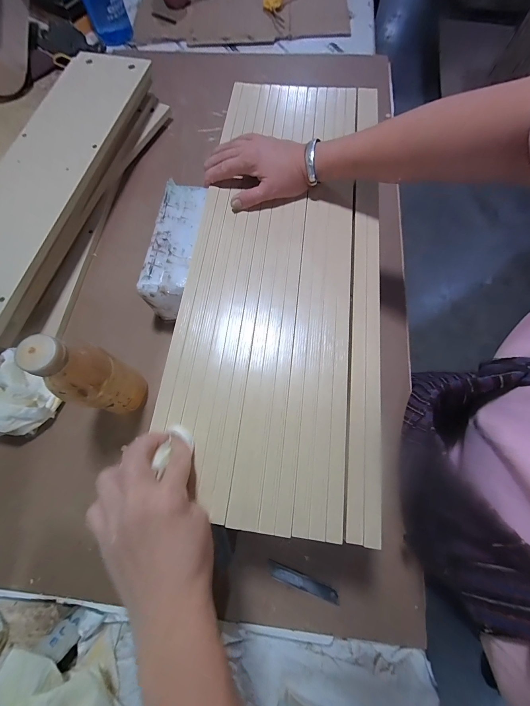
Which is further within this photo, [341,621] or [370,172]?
[341,621]

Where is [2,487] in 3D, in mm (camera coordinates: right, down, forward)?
(-401, 207, 428)

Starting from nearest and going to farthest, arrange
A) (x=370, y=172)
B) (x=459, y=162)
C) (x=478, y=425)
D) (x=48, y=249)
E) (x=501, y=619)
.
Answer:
(x=501, y=619)
(x=478, y=425)
(x=459, y=162)
(x=370, y=172)
(x=48, y=249)

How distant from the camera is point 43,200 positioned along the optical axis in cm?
48.8

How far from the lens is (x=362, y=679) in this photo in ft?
1.17

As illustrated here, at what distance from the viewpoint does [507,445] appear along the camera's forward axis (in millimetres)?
206

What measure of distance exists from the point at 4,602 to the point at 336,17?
1.57 meters

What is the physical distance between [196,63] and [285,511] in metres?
1.09

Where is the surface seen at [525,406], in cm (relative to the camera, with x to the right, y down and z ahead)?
(19.3, 4.0, 20.6)

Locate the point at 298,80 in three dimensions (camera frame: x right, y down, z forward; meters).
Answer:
(0.097, -0.797, 0.816)

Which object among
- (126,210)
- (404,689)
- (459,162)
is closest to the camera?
(459,162)

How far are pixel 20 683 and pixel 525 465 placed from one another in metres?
0.54

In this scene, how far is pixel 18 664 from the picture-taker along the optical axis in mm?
318

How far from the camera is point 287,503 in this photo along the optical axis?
0.903 feet

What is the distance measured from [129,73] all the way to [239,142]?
16.78 inches

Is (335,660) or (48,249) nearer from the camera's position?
(335,660)

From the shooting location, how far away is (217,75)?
74.9 centimetres

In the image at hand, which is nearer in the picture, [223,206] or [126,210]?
[223,206]

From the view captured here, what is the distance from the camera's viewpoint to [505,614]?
0.17 metres

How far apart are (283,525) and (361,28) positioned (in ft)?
4.33

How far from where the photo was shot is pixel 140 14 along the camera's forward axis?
2.873 ft

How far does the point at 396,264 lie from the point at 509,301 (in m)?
1.54

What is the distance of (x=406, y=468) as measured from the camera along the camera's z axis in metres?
0.40
